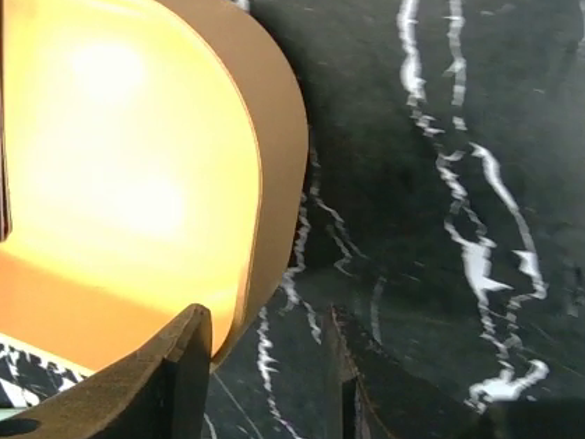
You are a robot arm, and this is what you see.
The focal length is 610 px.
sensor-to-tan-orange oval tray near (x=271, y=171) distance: 13.5 cm.
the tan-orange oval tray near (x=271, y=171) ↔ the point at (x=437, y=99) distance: 4.7 cm.
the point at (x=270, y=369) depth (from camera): 19.9 cm.
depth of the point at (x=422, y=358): 17.8 cm.
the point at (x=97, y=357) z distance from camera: 16.5 cm.
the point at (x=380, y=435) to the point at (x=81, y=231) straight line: 14.6 cm.
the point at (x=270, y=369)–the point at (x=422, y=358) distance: 5.2 cm.
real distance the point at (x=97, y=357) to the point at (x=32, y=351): 2.0 cm.
